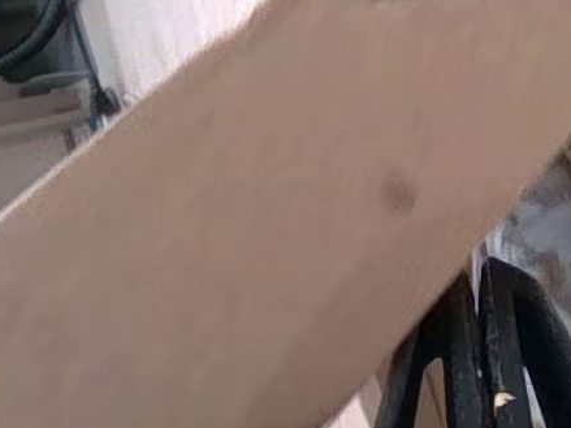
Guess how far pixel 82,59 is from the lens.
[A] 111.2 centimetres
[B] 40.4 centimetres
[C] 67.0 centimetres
A
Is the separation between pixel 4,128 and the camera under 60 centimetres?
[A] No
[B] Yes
A
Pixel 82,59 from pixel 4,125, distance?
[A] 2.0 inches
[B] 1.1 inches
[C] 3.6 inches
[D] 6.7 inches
D
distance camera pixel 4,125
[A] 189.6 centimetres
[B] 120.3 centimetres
B
